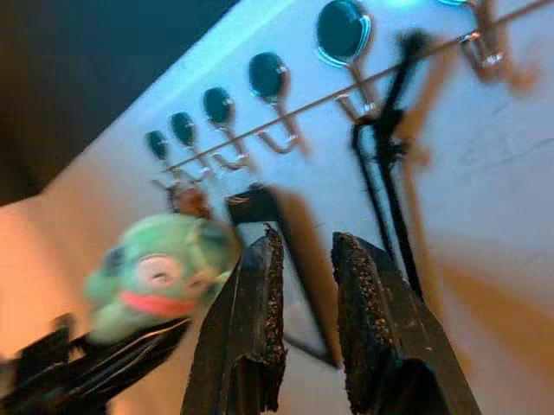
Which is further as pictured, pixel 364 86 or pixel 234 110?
pixel 234 110

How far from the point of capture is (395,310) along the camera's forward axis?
0.248 feet

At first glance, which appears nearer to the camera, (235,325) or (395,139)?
(235,325)

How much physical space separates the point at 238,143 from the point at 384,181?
83 mm

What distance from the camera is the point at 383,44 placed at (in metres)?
0.11

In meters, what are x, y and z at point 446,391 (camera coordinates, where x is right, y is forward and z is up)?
(0.030, 0.061, -0.033)

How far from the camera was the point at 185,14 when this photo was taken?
17.8 centimetres

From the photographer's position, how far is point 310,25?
0.422ft

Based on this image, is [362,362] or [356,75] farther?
[356,75]

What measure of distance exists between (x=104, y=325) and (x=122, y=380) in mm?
35

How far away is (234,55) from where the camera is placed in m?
0.16

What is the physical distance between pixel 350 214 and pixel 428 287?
0.141 ft

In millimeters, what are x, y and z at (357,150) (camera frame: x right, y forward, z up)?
(31, 136, 21)

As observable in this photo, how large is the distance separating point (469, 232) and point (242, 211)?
0.380 feet

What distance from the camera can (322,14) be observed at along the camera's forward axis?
0.12 m

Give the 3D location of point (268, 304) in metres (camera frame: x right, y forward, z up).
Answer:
(-0.002, 0.078, -0.023)

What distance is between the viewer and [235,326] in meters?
0.07

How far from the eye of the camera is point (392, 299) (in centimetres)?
7.8

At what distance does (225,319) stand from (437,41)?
3.83 inches

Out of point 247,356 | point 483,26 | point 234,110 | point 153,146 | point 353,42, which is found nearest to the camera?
point 247,356

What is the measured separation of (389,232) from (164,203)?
186mm

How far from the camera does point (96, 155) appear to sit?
0.34 metres

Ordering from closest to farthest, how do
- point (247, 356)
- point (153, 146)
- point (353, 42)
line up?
point (247, 356), point (353, 42), point (153, 146)
